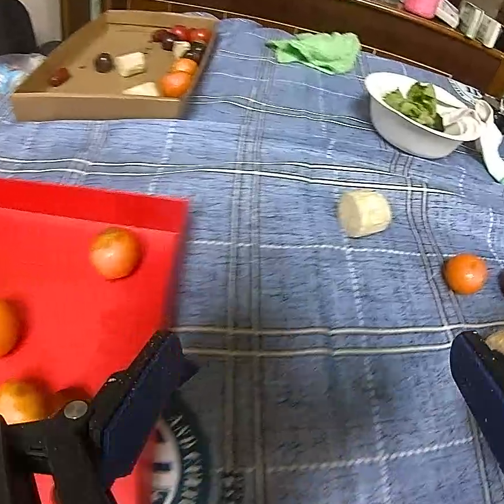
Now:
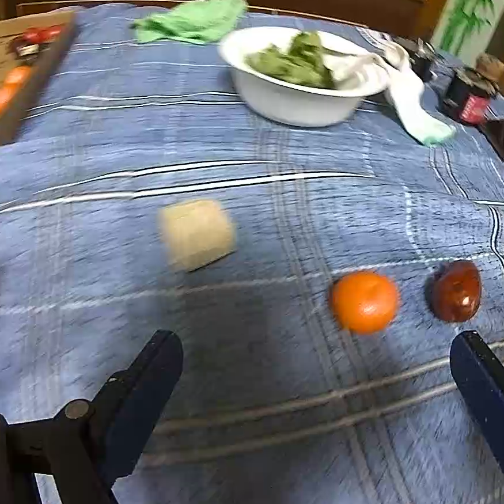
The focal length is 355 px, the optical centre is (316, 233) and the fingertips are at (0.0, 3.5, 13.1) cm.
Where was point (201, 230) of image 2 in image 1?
[375, 212]
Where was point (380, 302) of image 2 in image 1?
[476, 273]
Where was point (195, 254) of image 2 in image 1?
[367, 227]
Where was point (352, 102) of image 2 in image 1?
[455, 144]
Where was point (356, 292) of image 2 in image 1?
[464, 263]
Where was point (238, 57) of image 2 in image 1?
[379, 95]
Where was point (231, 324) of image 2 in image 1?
[383, 275]
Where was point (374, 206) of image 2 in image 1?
[469, 218]
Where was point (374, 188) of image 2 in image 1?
[471, 206]
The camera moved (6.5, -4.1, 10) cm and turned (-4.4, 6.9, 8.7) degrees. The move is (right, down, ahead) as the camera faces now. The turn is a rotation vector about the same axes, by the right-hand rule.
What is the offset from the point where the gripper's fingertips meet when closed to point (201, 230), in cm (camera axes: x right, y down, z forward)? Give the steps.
Match in image 1: (375, 212)
Lens distortion: small
Without the rotation = (375, 212) rotated by (4.4, -6.9, -8.7) degrees = (326, 180)
Parallax in x = 326 - 201 = 125 px
Pixels from centre = 326 - 316 = 10 px
Depth = (focal length × move right - pixels from centre × move ahead) / parallax = (355 × 6.5 - 10 × 10) / 125 = (2307.5 - 100) / 125 = 2207.5 / 125 = 17.7 cm
Right of the camera ≈ -6.0 cm
Down from the camera ≈ -0.2 cm
From the fingertips = (right, down, depth) - fingertips = (-6.0, -0.2, 17.7) - (0.0, 3.5, 13.1) = (-6.0, -3.7, 4.6) cm
If I closed now, would that point be between the fingertips? no
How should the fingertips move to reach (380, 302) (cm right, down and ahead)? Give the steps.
Match in image 1: (476, 273)
Lens distortion: large, but it has little effect on this depth
Without the rotation = (476, 273) rotated by (4.4, -6.9, -8.7) degrees = (429, 224)
Parallax in y = 224 - 302 = -78 px
Pixels from centre = 224 - 233 = -9 px
Depth = (focal length × move down - pixels from centre × move ahead) / parallax = (355 × (-4.1) - (-9) × 10) / (-78) = (-1455.5 - (-90)) / (-78) = -1365.5 / (-78) = 17.5 cm
Right of the camera = (x - centre x) × depth / focal length = (380 - 316) × 17.5 / 355 = 3.2 cm
Down from the camera = (y - centre y) × depth / focal length = (302 - 233) × 17.5 / 355 = 3.4 cm
From the fingertips = (right, down, depth) - fingertips = (3.2, 3.4, 17.5) - (0.0, 3.5, 13.1) = (3.2, -0.1, 4.4) cm
If I closed now, would that point be between the fingertips? no
